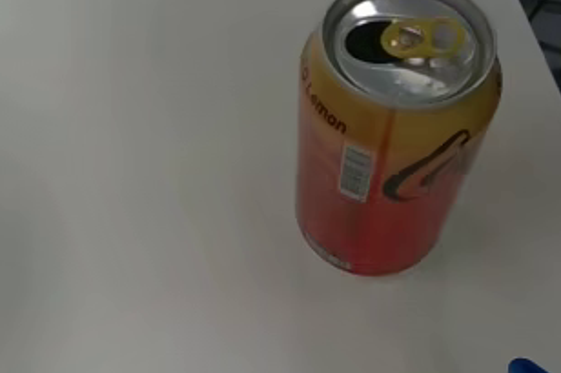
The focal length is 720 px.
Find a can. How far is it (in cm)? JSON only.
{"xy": [390, 99], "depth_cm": 21.6}
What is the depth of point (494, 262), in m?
0.32
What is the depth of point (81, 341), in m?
0.31
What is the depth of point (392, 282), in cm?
31.6
